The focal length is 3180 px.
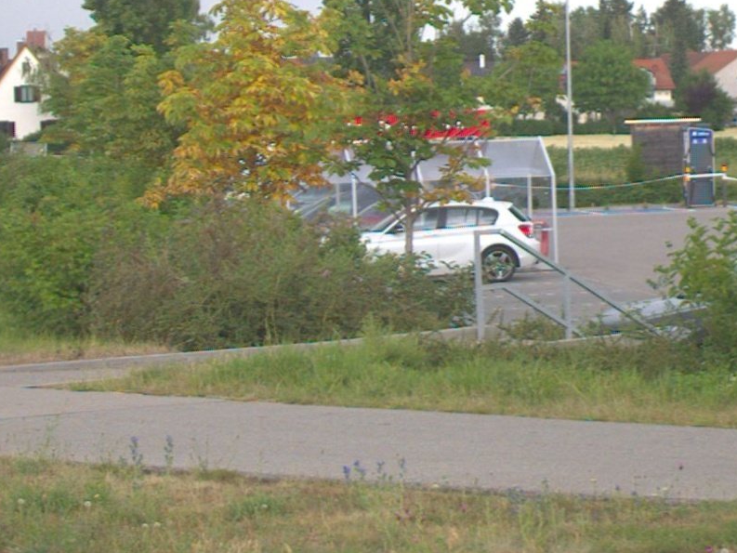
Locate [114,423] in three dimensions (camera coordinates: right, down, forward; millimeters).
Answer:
(-1426, 818, 17944)

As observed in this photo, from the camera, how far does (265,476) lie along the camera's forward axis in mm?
14816

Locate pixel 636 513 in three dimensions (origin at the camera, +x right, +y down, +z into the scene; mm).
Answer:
(1075, 946, 12841)

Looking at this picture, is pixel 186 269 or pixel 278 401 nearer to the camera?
pixel 278 401

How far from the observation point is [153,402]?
19435 mm

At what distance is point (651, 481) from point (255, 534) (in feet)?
7.47

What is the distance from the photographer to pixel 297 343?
2064 cm

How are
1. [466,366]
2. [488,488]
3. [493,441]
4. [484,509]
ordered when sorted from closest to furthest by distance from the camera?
1. [484,509]
2. [488,488]
3. [493,441]
4. [466,366]

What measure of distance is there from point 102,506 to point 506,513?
171 cm

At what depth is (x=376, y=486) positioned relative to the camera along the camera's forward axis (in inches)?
526

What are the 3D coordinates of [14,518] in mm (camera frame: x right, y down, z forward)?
(-1465, 991, 13215)

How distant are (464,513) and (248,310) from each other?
477 inches

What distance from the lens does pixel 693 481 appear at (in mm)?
14075

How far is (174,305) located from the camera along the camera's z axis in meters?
26.8

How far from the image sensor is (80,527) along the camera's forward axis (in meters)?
12.9

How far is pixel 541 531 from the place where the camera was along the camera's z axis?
1252 cm

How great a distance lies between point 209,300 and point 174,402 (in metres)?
5.99

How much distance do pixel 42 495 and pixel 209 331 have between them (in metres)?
11.3

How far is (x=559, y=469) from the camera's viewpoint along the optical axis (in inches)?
581

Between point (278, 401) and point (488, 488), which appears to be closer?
point (488, 488)

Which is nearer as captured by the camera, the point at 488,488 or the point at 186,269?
the point at 488,488

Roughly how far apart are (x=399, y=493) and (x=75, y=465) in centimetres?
194

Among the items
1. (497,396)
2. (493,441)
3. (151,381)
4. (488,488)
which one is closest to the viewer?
(488,488)
